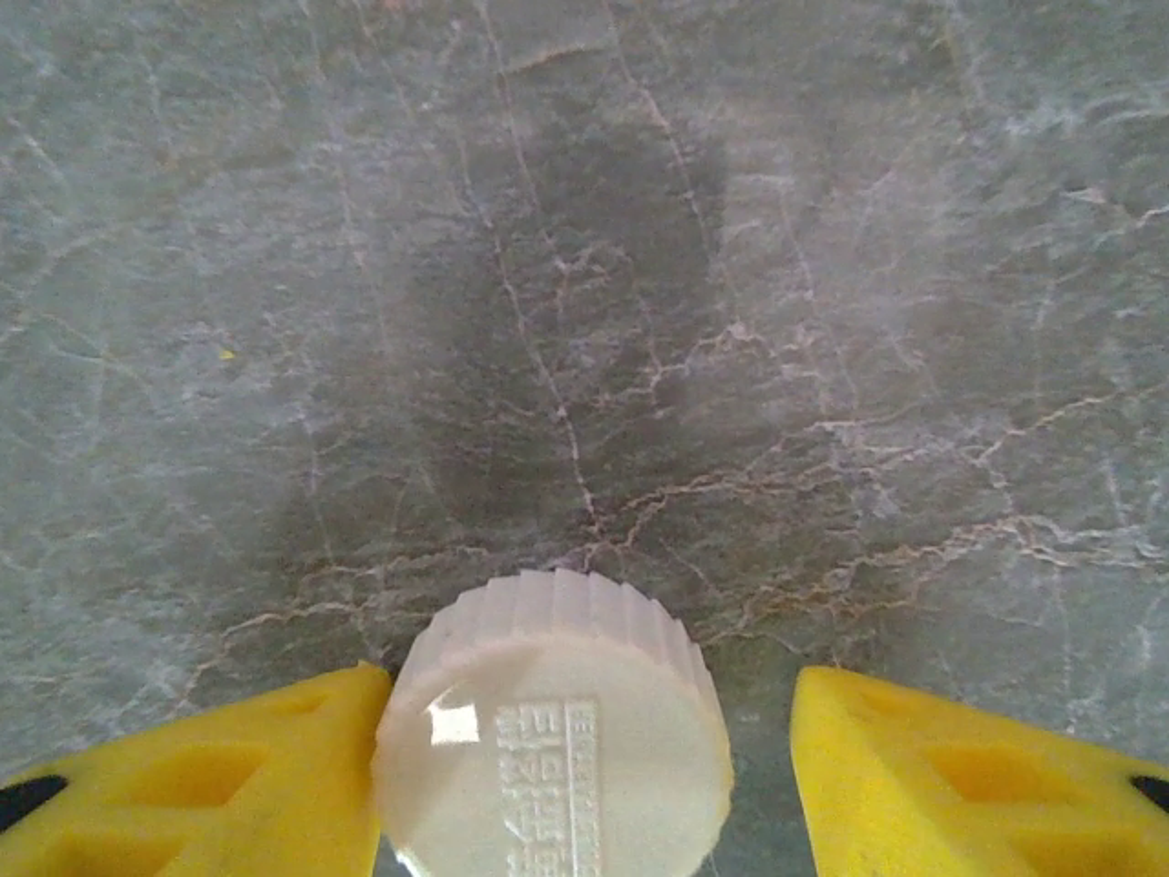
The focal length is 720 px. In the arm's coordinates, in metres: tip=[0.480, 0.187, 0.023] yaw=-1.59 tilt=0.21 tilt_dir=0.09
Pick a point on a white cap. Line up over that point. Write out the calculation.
White cap: pixel (552, 722)
Where the gripper would land: (594, 701)
Offset right in the image ≈ -0.004 m
Offset up in the image ≈ 0.007 m, after correcting for the viewing angle (in raw pixels, the point is below the landing spot)
Image right, in the arm's axes = (cos(yaw), sin(yaw)) = (cos(-1.59), sin(-1.59)) = (-0.019, -1.000)
Image up, in the arm's axes = (-sin(yaw), cos(yaw)) = (1.000, -0.019)
Move = offset right × image right + offset up × image up = -0.004 × (-0.019, -1.000) + 0.007 × (1.000, -0.019) = (0.007, 0.004) m
Goal = tip + move = (0.480, 0.187) + (0.007, 0.004) = (0.487, 0.191) m
Distance to move = √(0.007² + 0.004²) = 0.008 m
Already lined up (within 0.02 m)? 0.008 < 0.02, so yes
